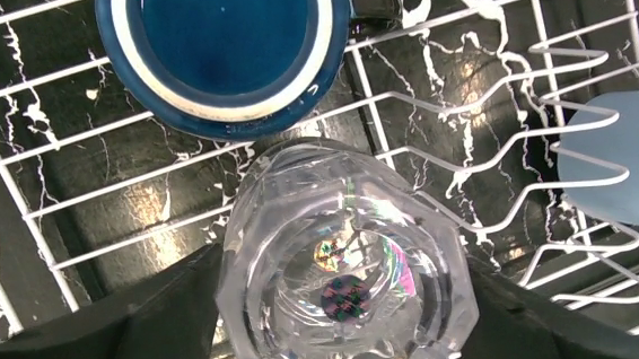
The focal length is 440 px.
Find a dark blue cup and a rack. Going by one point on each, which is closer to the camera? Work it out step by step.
Dark blue cup: at (225, 24), depth: about 14.5 cm
Rack: at (80, 199), depth: about 24.2 cm
Depths: 14.5 < 24.2
Answer: dark blue cup
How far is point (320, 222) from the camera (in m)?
0.106
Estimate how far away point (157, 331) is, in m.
0.079
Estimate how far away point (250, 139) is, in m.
0.155
